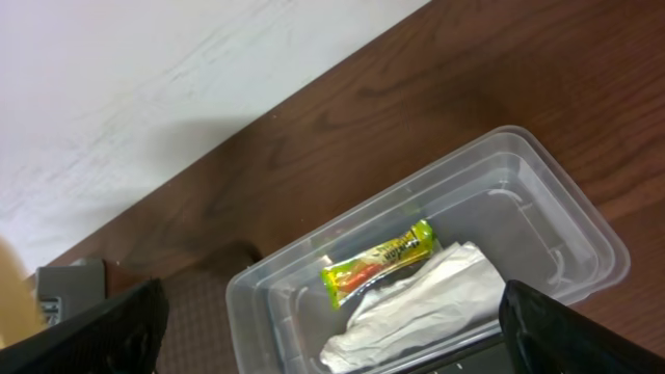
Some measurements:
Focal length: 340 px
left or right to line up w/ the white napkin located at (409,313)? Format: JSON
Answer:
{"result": "right"}
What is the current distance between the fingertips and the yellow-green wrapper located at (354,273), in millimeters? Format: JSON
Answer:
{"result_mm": 276}
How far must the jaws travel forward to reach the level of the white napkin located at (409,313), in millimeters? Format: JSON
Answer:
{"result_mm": 177}
